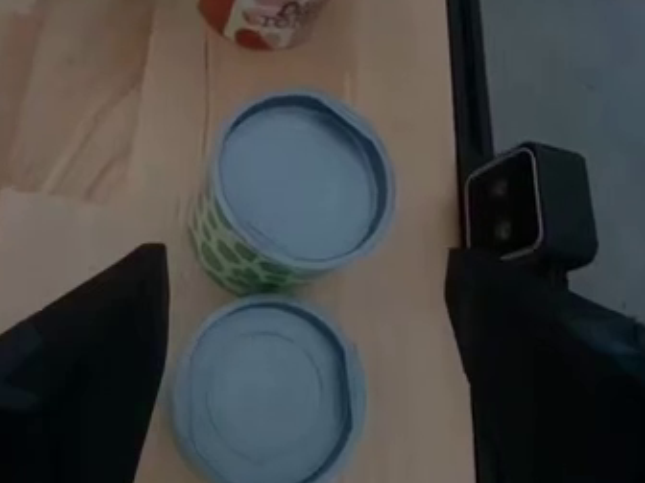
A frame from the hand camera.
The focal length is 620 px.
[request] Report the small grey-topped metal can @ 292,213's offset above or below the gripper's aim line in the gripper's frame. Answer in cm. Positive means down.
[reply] 2.9
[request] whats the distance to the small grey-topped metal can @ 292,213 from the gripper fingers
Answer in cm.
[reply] 9.7
